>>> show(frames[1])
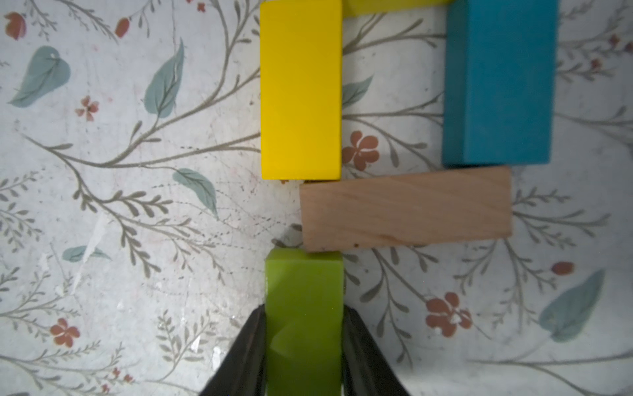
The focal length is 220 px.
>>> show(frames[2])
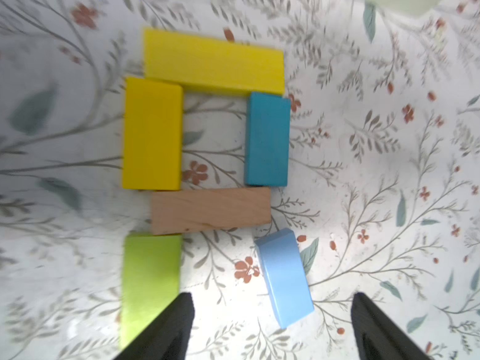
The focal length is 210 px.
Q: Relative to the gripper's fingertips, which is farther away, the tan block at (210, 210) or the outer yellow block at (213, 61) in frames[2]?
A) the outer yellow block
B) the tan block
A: A
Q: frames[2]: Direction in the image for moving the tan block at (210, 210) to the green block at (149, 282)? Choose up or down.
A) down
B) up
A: A
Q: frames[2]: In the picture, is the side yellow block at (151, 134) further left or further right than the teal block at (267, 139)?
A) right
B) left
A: B
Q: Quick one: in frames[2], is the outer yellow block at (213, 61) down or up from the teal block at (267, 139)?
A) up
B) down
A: A
